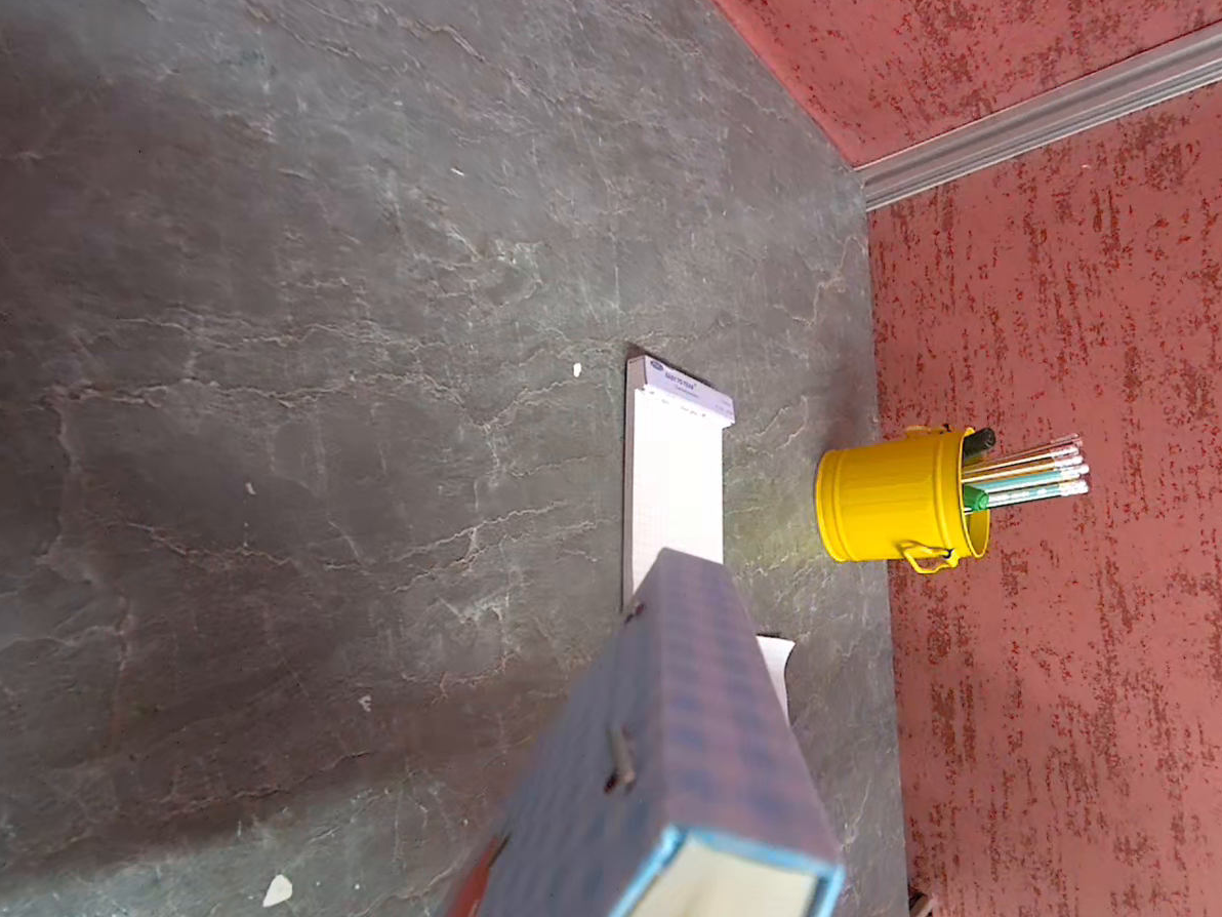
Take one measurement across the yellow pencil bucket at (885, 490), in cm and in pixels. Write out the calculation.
Physical span ~ 11.1 cm
Edges: (818, 519), (960, 494)
Apparent span = sqrt((960 - 818)**2 + (519 - 494)**2) = 144 px
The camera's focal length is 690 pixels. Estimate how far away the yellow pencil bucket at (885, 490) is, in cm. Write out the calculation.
Depth = focal length * physical span / apparent span = 690 * 11.1 / 144 = 53.2 cm
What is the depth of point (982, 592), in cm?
71.4
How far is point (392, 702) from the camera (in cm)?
25.9
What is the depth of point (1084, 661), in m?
0.658
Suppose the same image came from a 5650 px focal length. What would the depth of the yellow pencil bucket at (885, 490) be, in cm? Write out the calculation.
Depth = focal length * physical span / apparent span = 5650 * 11.1 / 144 = 435.5 cm
